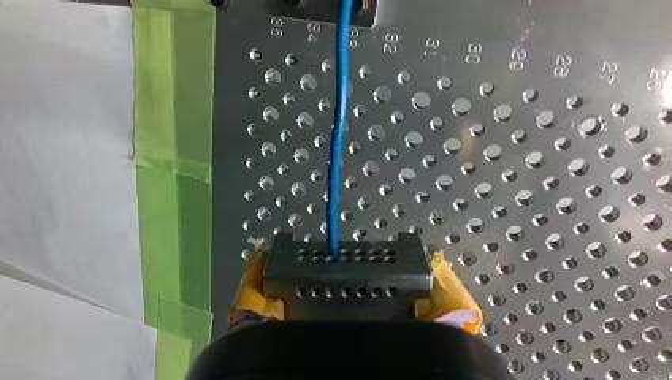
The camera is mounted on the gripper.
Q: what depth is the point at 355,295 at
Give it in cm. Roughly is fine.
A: 12 cm.
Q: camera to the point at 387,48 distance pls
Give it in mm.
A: 237 mm.
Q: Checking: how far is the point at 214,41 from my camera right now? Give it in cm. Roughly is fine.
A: 26 cm.
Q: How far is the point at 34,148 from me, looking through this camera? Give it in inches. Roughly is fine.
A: 12 in.
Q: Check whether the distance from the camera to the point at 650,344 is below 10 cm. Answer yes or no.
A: No.
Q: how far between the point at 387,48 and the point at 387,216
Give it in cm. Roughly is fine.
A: 9 cm.
